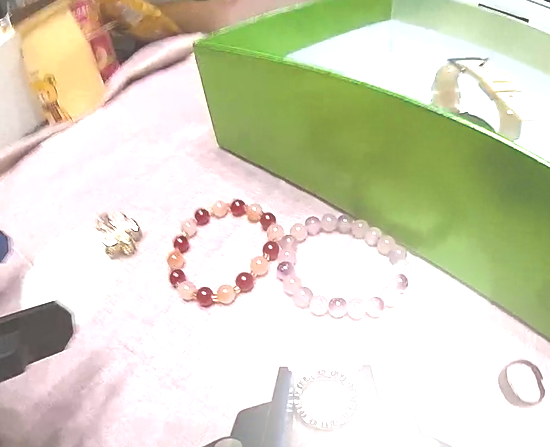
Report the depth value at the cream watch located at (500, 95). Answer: about 0.153 m
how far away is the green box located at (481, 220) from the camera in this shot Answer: about 0.117 m
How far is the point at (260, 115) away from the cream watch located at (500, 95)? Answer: about 0.122 m
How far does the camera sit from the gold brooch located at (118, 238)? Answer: about 0.179 m
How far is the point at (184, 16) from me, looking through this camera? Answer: about 0.373 m
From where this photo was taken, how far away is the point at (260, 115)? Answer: about 0.181 m
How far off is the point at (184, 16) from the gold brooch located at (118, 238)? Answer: about 0.320 m
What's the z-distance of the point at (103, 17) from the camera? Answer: about 0.354 m
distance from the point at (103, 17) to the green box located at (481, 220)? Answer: about 0.446 m
